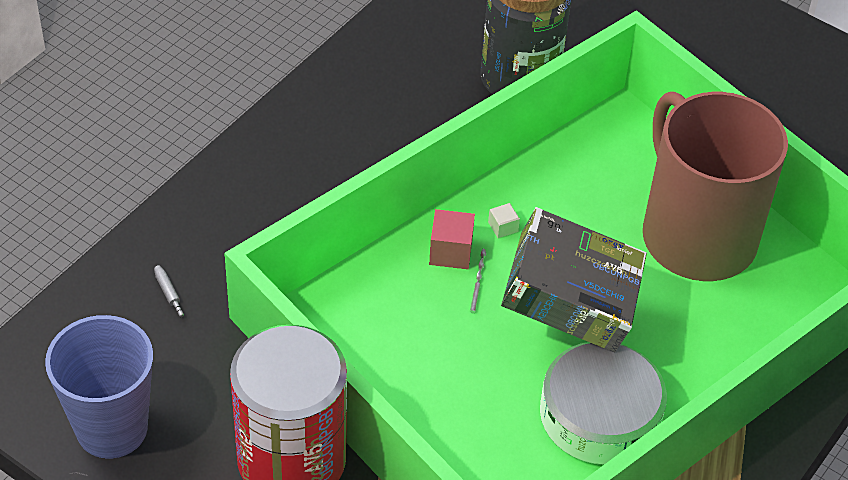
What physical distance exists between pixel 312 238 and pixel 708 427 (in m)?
0.31

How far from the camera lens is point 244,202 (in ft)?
4.39

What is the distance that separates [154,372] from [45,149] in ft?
4.64

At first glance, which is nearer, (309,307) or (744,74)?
(309,307)

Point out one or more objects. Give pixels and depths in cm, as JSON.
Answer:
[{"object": "block", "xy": [503, 220], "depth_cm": 131.1}, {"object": "mug", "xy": [701, 206], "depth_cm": 124.2}]

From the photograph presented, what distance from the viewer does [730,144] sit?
4.292 feet

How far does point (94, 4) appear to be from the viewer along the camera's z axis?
2.78m

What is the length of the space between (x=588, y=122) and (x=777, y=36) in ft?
0.66

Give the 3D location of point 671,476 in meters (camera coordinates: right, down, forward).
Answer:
(0.168, 0.161, 1.187)

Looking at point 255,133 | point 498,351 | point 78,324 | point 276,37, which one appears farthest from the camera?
point 276,37

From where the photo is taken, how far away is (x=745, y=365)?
1167mm

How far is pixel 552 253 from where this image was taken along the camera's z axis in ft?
3.98

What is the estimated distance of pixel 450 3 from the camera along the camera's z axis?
1.49 meters

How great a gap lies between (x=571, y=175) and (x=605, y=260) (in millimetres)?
155

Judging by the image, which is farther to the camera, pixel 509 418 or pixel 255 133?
pixel 255 133

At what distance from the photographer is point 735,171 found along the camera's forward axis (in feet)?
4.35

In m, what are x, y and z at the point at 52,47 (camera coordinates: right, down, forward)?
(-0.578, -0.300, 2.718)

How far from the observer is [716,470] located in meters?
1.20
